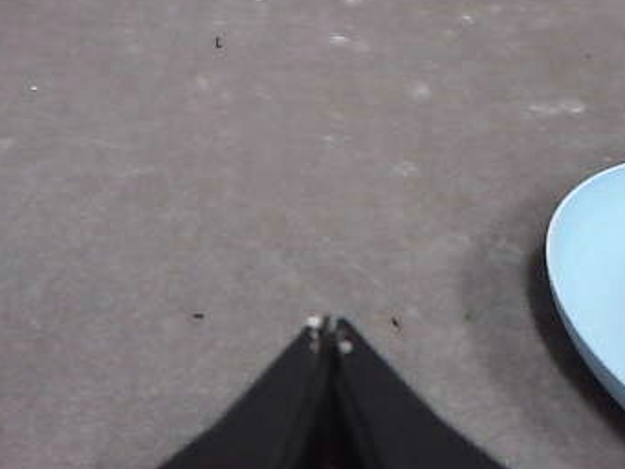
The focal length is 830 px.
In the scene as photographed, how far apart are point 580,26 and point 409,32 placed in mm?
124

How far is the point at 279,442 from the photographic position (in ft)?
0.30

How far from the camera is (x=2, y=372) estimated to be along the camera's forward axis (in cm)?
28.0

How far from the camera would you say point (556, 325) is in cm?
31.6

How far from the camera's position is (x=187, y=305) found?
312mm

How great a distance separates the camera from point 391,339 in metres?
0.30

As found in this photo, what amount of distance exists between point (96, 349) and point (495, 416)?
0.14 metres

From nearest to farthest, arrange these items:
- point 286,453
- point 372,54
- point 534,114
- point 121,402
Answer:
point 286,453 → point 121,402 → point 534,114 → point 372,54

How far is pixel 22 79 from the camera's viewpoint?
1.474 ft

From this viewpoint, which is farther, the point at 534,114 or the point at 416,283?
the point at 534,114

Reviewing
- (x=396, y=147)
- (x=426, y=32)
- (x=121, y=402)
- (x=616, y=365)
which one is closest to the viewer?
(x=121, y=402)

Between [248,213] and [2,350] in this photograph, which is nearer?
[2,350]

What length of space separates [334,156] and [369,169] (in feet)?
0.06

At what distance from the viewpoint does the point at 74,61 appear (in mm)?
473

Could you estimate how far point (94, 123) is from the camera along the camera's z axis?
1.368 feet

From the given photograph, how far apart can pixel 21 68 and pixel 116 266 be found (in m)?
0.19

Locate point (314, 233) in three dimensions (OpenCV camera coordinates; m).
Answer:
(0.001, 0.000, 0.353)

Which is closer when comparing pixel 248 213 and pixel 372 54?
pixel 248 213

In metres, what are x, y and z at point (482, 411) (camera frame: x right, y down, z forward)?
(0.057, 0.058, 0.280)

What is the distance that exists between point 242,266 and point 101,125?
0.436ft

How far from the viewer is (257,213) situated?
36.2cm

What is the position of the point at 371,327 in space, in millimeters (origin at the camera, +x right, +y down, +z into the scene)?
(22, 34, 308)

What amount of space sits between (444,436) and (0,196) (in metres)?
0.31
